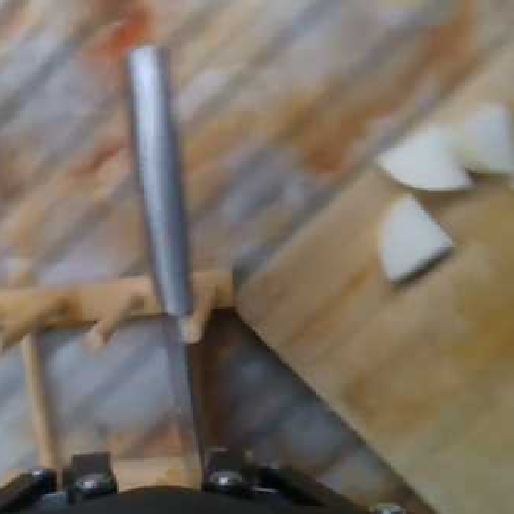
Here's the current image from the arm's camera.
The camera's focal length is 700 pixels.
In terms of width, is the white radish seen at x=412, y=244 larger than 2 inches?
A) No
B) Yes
A) No
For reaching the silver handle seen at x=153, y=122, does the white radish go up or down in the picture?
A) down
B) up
B) up
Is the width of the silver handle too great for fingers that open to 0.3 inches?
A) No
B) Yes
B) Yes
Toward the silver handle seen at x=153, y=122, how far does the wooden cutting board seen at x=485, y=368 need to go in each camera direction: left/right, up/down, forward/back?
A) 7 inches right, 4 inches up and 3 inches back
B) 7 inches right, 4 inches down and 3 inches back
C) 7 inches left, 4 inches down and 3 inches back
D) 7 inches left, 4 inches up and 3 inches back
D) 7 inches left, 4 inches up and 3 inches back
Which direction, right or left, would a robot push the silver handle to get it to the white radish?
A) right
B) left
A) right
